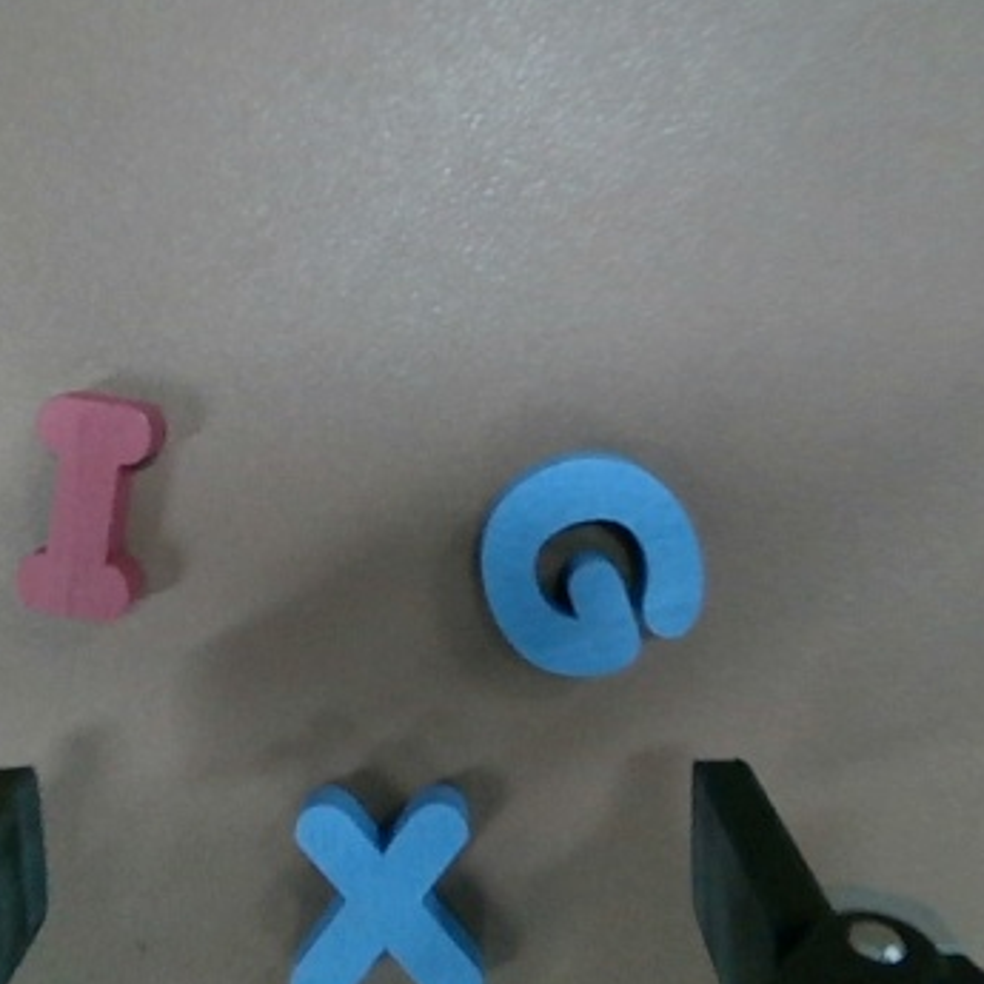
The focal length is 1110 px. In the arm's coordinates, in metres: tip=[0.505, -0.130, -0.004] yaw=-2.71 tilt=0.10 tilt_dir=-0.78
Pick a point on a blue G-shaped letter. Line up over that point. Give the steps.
Blue G-shaped letter: at (586, 637)
Where the gripper would land: (371, 770)
Offset right in the image ≈ 0.032 m
Offset up in the image ≈ 0.023 m
Image right, in the arm's axes = (cos(yaw), sin(yaw)) = (cos(-2.71), sin(-2.71)) = (-0.908, -0.418)
Image up, in the arm's axes = (-sin(yaw), cos(yaw)) = (0.418, -0.908)
Move = offset right × image right + offset up × image up = 0.032 × (-0.908, -0.418) + 0.023 × (0.418, -0.908) = (-0.019, -0.034) m
Target = tip + move = (0.505, -0.130) + (-0.019, -0.034) = (0.486, -0.164) m
Distance to move = √((-0.019)² + (-0.034)²) = 0.039 m
Lined up already (within 0.02 m)? 0.039 ≥ 0.02, so no
